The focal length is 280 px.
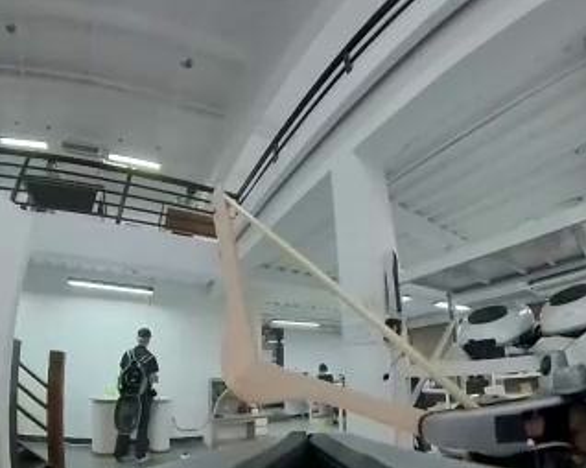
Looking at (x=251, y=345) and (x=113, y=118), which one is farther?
(x=113, y=118)

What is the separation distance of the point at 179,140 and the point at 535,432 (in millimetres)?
6913

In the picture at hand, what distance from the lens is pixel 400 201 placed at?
2549mm

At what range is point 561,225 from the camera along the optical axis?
0.738 metres

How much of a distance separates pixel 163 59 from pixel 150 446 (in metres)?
6.137

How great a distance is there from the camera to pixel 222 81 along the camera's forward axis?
488.5cm

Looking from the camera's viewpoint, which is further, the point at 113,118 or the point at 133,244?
the point at 113,118

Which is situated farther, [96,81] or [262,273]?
[96,81]

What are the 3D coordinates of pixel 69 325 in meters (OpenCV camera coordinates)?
(-3.304, 1.149, 3.323)

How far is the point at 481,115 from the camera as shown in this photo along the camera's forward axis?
1606mm

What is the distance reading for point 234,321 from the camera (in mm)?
267

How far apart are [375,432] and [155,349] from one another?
152.84 inches

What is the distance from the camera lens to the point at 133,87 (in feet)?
15.697

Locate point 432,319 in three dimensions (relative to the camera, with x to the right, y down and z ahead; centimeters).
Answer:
(257.4, 149.4, 457.4)

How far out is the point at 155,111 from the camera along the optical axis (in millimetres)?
5337

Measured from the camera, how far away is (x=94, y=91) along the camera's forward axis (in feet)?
15.284

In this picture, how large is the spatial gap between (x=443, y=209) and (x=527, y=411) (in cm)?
285.2
